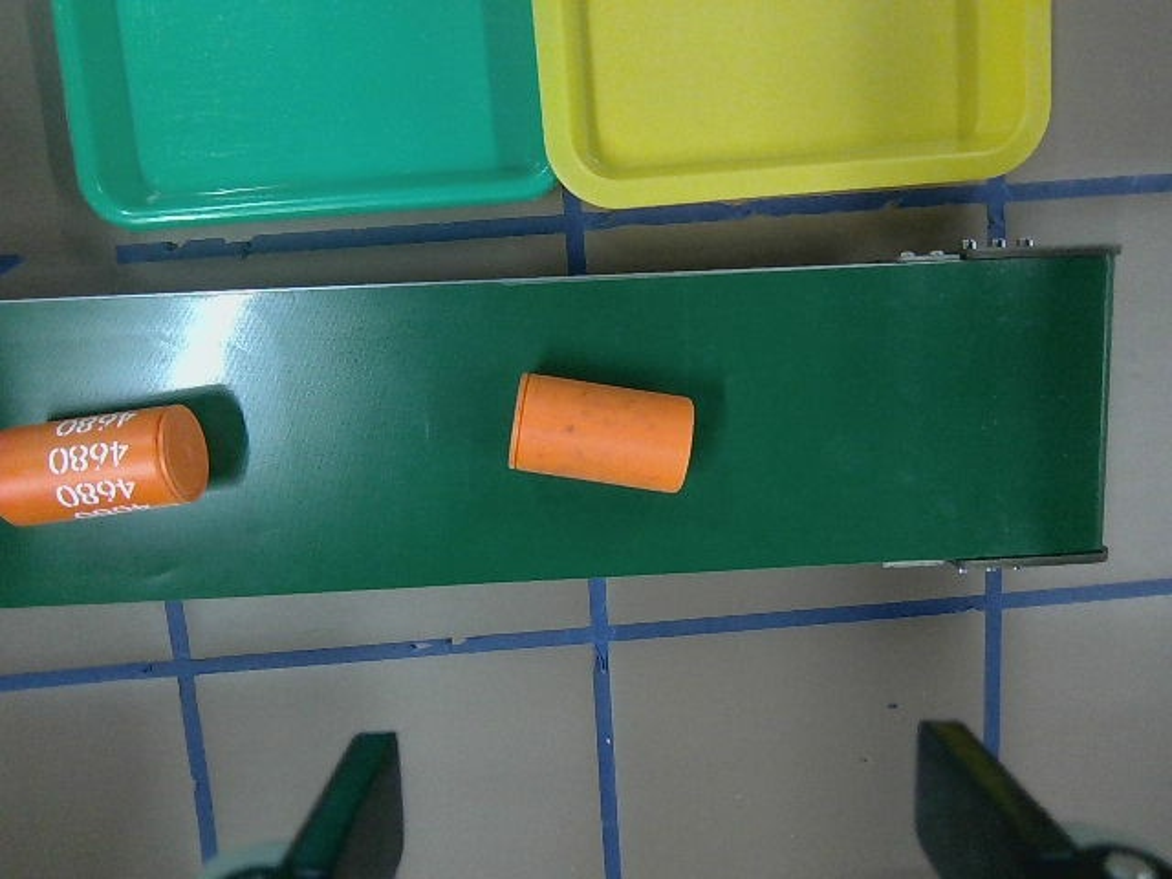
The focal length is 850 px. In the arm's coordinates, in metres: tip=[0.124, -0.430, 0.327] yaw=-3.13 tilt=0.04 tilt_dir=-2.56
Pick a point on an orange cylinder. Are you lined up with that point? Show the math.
Orange cylinder: at (588, 431)
Where the gripper would land: (597, 509)
Offset right in the image ≈ -0.005 m
Offset up in the image ≈ 0.041 m
Image right, in the arm's axes = (cos(yaw), sin(yaw)) = (cos(-3.13), sin(-3.13)) = (-1.000, -0.012)
Image up, in the arm's axes = (-sin(yaw), cos(yaw)) = (0.012, -1.000)
Move = offset right × image right + offset up × image up = -0.005 × (-1.000, -0.012) + 0.041 × (0.012, -1.000) = (0.005, -0.041) m
New position = tip + move = (0.124, -0.430) + (0.005, -0.041) = (0.129, -0.471) m
Distance to move = √(0.005² + (-0.041)²) = 0.041 m
Lined up (within 0.02 m)? 0.041 ≥ 0.02, so no
